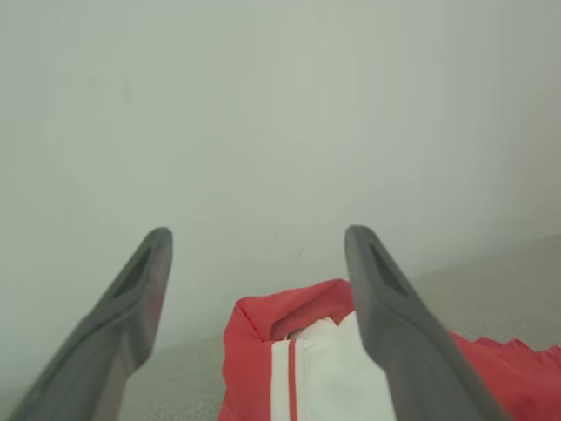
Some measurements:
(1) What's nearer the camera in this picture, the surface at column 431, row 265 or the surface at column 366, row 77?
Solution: The surface at column 366, row 77.
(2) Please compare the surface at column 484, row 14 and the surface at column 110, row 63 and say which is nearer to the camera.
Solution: The surface at column 110, row 63.
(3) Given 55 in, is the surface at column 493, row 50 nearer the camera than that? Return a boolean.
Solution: True
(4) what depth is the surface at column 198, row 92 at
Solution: 20.0 in.
